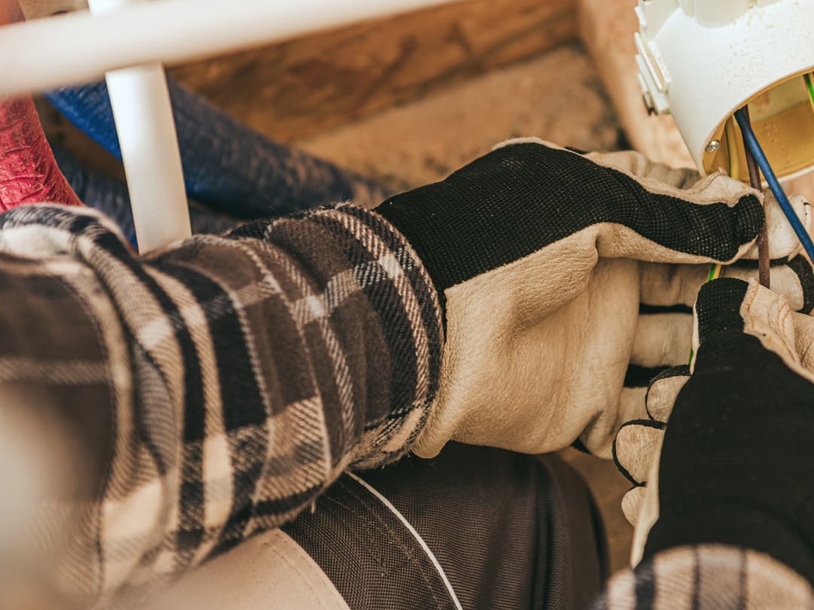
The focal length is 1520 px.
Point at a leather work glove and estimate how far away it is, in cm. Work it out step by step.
Location: (570, 287)
Opposite edges: (415, 447), (739, 183)
Size in pixels = √((739 − 415)² + (447 − 183)²) = 418 px
Actual size ≈ 19.0 cm
Distance from the camera = focal length × actual size / size in pixels = 1520 × 19.0 / 418 = 69.1 cm
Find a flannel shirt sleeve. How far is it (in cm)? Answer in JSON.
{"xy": [172, 369], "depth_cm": 57.3}
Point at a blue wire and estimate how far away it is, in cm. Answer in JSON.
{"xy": [797, 220], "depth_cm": 71.8}
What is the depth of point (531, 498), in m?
0.73
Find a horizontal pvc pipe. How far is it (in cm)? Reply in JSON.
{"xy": [226, 18], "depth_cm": 56.4}
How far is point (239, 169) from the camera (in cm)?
92.8
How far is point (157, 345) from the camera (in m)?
0.57
